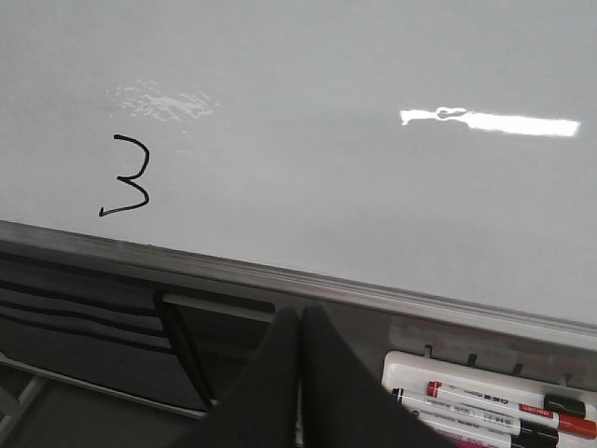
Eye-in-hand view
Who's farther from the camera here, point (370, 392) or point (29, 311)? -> point (29, 311)
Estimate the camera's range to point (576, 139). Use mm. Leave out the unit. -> 289
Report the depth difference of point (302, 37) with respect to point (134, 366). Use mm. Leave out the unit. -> -319
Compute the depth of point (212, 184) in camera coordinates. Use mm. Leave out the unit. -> 369
